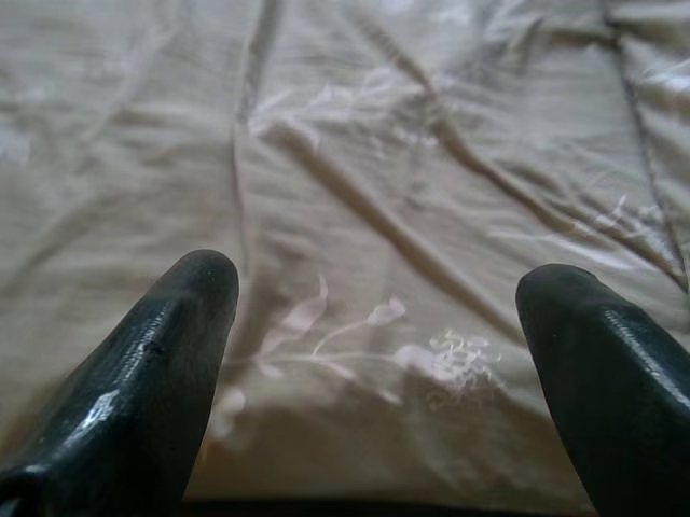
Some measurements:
- depth reading for the spot at pixel (594, 475): 3 inches.
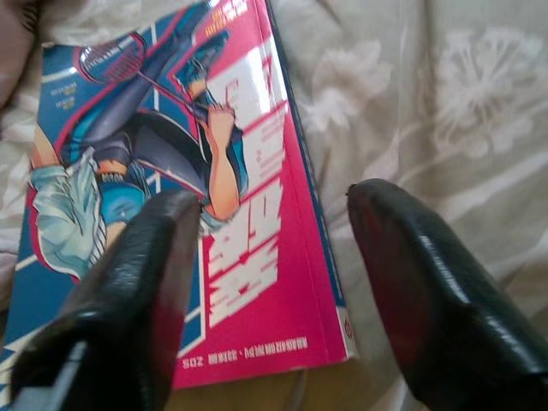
- depth reading for the spot at pixel (386, 131): 6 inches.
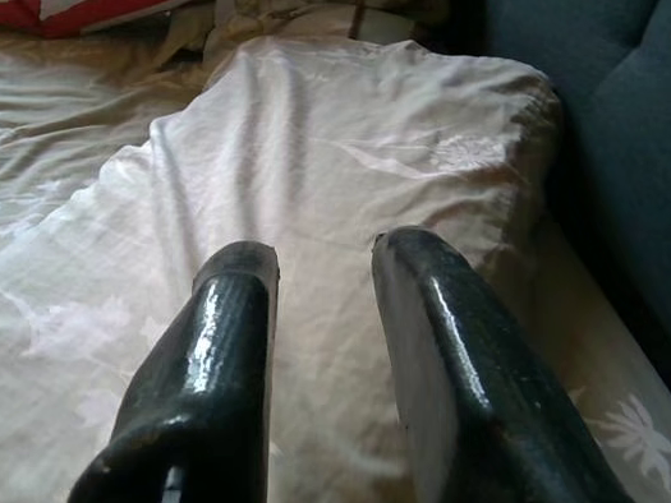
- depth reading for the spot at pixel (183, 123): 19 inches.
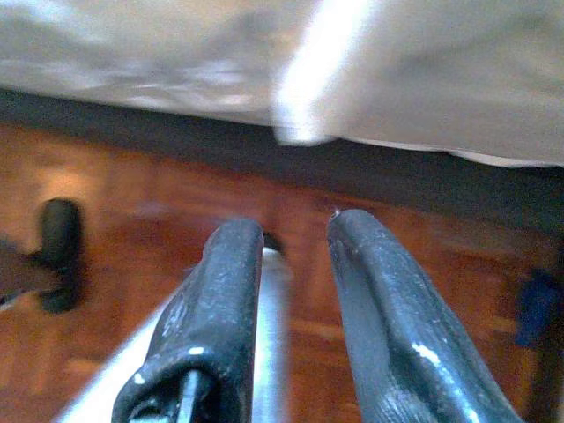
- depth reading for the spot at pixel (87, 283): 27 inches.
